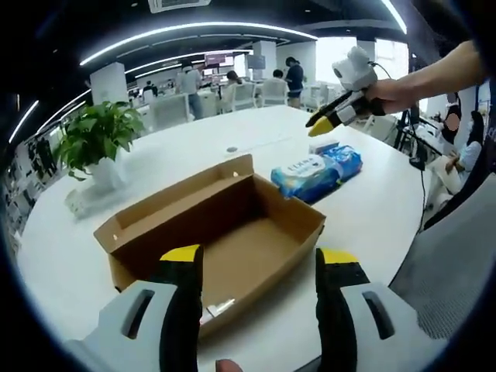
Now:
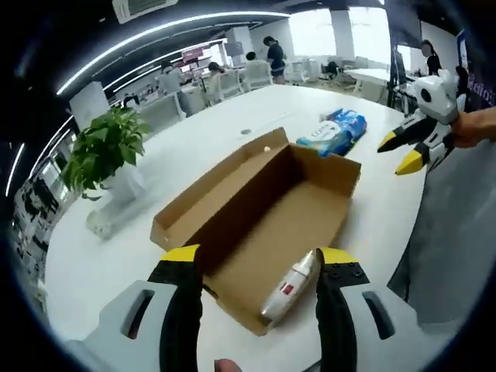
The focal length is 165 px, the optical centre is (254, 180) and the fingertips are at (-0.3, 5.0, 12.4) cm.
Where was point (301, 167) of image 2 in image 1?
[262, 202]
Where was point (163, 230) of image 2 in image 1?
[119, 228]
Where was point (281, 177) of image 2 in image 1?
[238, 208]
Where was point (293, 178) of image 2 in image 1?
[253, 212]
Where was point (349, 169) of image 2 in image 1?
[310, 218]
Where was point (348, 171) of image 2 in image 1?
[308, 220]
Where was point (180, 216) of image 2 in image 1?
[139, 219]
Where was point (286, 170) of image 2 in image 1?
[247, 201]
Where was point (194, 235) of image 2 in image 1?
[131, 241]
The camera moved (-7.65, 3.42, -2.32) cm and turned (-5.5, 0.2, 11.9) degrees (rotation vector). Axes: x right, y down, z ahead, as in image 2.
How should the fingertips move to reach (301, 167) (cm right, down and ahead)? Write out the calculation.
In image 1: (262, 202)
Lens distortion: small
Without the rotation = (262, 202) rotated by (5.5, -0.2, -11.9) degrees = (264, 184)
Disparity in x = 264 - 301 = -37 px
Pixels from centre = 264 - 254 = 10 px
Depth = (focal length * move right - pixels from centre * move ahead) / disparity = (165 * (-7.65) - 10 * (-2.32)) / (-37) = (-1262.25 - (-23.2)) / (-37) = -1239.05 / (-37) = 33.5 cm
Right of the camera ~ 9.6 cm
Down from the camera ~ -2.8 cm
From the fingertips = (right, down, depth) - fingertips = (9.6, -2.8, 33.5) - (-0.3, 5.0, 12.4) = (9.9, -7.8, 21.1) cm
Would the fingertips close on that exact spot? no
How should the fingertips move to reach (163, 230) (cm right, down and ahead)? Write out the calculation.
In image 1: (119, 228)
Lens distortion: too large to triangulate
Depth ~ 29.3 cm
Right of the camera ~ -19.1 cm
Down from the camera ~ 10.5 cm
From the fingertips = (right, down, depth) - fingertips = (-19.1, 10.5, 29.3) - (-0.3, 5.0, 12.4) = (-18.8, 5.5, 16.9) cm
Would the fingertips close on that exact spot? no
